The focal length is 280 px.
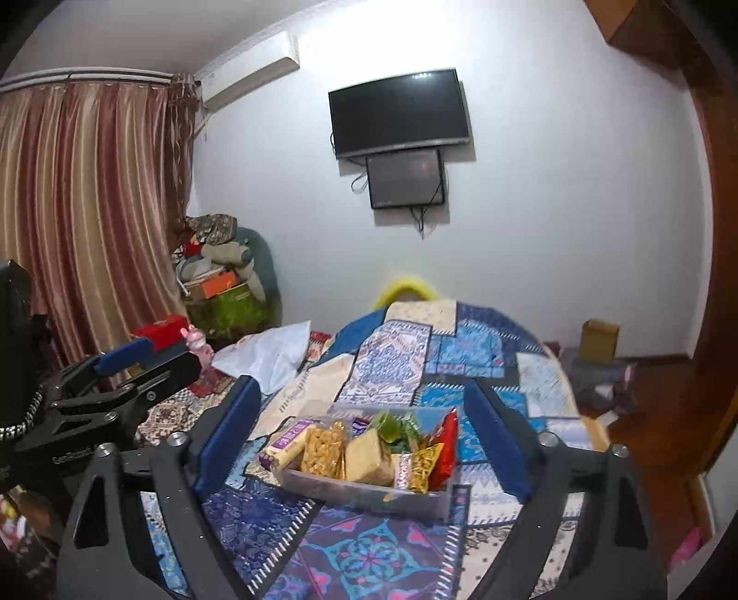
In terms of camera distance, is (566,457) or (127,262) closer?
(566,457)

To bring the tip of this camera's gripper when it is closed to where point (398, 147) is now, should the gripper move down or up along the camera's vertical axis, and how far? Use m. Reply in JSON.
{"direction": "up", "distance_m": 0.852}

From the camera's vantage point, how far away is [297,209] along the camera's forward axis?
1.71 meters

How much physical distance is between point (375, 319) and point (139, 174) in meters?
1.93

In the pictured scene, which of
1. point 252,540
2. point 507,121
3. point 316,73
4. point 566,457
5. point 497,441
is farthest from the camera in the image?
point 316,73

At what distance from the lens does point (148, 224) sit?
150.0 centimetres

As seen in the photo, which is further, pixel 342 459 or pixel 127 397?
pixel 342 459

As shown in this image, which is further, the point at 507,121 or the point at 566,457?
the point at 507,121

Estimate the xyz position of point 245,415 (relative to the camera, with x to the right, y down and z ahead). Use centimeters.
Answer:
(-4.6, 4.3, 10.2)

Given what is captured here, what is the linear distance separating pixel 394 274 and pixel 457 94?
107.6 cm

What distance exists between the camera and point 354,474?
0.31 meters

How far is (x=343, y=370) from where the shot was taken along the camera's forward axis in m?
0.69

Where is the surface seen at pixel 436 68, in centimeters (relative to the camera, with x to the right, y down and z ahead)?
(41.3, -129.7, 111.1)

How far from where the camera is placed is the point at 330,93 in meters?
1.29

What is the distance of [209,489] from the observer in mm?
67

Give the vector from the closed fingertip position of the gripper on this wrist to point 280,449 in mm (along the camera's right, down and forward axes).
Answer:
(-109, 156, 211)

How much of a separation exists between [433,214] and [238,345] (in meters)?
1.19

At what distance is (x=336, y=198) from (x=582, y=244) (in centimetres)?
142.4

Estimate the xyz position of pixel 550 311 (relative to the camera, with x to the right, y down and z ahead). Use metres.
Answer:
(1.052, 0.026, 1.338)

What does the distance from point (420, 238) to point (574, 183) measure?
3.043 ft

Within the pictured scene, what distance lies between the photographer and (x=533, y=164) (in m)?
1.12

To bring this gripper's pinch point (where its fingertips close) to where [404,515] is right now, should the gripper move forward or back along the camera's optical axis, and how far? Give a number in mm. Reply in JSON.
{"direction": "forward", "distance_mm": 170}

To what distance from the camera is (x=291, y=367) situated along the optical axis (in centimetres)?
105.7

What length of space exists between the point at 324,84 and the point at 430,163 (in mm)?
872

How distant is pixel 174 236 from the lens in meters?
1.84

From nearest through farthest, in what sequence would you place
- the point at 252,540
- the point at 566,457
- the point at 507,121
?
the point at 566,457 → the point at 252,540 → the point at 507,121

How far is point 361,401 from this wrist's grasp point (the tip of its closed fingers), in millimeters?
468
